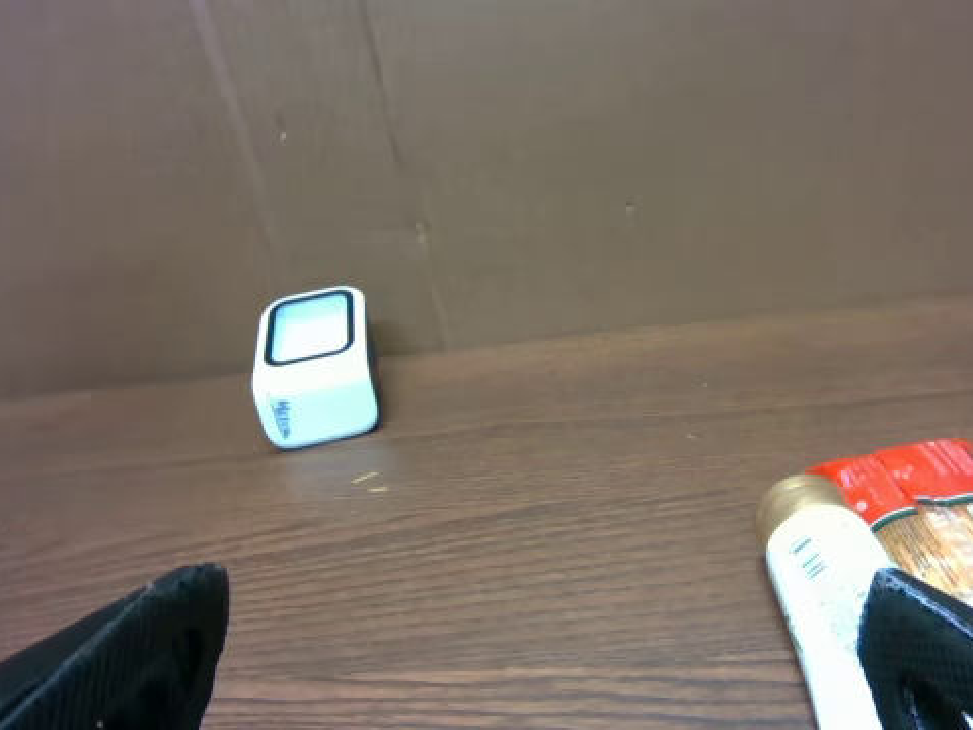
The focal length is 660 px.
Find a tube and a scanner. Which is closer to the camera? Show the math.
Tube: pixel (830, 578), depth ≈ 27.2 cm
Scanner: pixel (319, 366), depth ≈ 51.3 cm
Comparison: 27.2 < 51.3
Closer: tube
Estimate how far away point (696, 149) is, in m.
0.560
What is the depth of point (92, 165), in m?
0.608
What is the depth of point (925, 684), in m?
0.080
